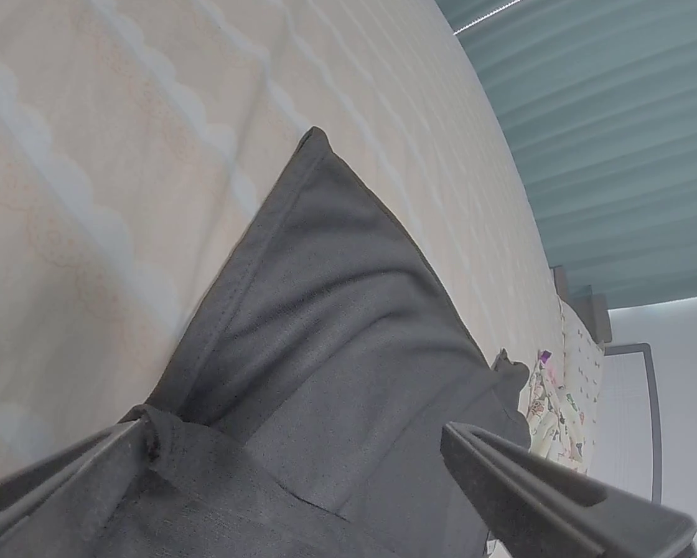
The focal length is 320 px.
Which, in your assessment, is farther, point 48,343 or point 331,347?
point 331,347

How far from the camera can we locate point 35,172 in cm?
8.4

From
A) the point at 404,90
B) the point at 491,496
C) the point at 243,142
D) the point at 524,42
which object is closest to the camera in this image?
the point at 491,496

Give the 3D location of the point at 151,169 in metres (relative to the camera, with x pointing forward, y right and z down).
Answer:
(0.125, -0.089, -0.051)

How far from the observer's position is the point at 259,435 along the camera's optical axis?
14.5cm

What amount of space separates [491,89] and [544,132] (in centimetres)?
31.1

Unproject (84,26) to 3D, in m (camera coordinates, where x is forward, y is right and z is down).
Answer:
(0.100, -0.125, -0.129)

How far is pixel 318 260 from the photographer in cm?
19.6

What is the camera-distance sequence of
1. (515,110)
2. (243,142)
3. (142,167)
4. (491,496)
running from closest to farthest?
(491,496)
(142,167)
(243,142)
(515,110)

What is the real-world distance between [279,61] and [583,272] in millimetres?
2085

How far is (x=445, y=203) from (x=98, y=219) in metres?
0.389

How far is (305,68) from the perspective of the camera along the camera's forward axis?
237 millimetres

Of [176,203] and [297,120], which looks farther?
[297,120]

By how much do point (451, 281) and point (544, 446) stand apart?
47.6cm

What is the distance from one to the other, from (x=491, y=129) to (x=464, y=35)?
0.622 m

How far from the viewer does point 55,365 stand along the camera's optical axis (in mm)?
84

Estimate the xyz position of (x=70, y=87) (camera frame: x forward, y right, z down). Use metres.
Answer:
(0.095, -0.119, -0.087)

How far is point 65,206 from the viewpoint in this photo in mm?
93

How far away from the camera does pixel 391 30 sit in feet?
1.431

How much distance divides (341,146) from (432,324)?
0.178 meters

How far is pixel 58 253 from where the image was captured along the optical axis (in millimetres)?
90

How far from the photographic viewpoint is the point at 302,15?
0.253m

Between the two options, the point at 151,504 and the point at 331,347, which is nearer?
the point at 151,504
